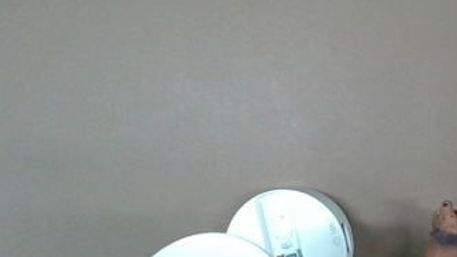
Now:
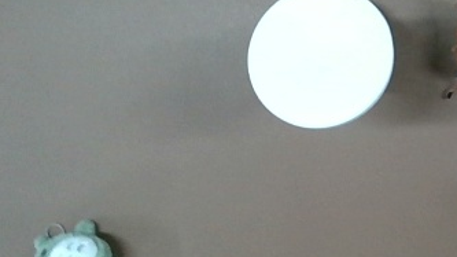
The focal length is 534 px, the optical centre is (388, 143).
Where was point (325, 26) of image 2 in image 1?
out of view
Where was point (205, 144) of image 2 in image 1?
out of view
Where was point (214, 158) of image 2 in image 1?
out of view
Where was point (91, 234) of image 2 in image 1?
out of view
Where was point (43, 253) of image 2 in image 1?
out of view
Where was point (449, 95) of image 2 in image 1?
out of view
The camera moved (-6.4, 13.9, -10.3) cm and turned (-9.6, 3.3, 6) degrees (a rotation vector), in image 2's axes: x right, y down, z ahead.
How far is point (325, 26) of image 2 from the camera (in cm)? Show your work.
Same point in image 1: out of view, so can't triangulate
Depth by eye: about 41.7 cm
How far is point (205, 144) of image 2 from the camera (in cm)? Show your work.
Same point in image 1: out of view, so can't triangulate
Depth by eye: about 66.4 cm
